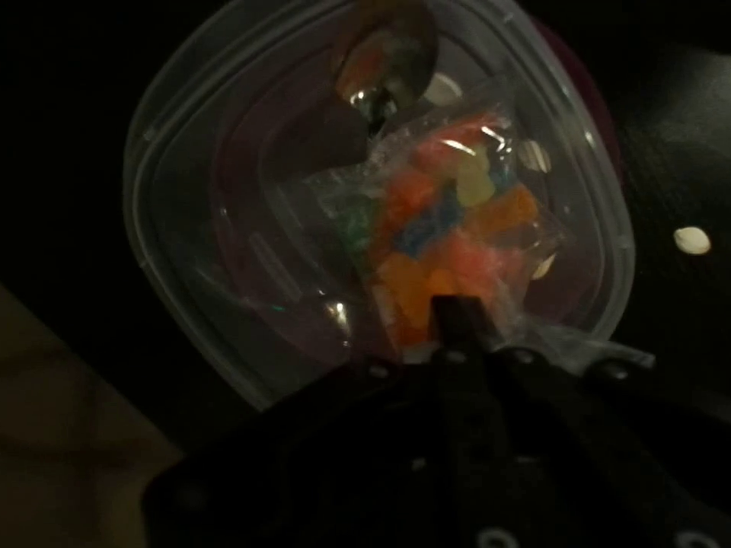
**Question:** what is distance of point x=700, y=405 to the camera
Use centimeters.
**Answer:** Approximately 11.0 centimeters

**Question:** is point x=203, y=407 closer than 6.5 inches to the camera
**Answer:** No

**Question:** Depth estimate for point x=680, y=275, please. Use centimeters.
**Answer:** Approximately 28.5 centimeters

